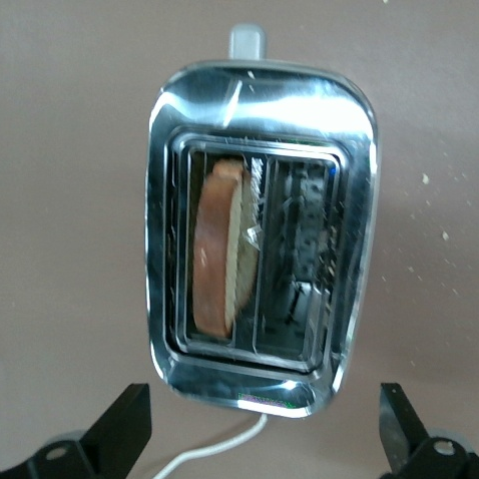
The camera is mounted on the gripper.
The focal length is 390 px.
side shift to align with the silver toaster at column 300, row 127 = 0.016 m to the right
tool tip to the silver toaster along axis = 0.078 m
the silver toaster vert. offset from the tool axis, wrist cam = 0.126 m up
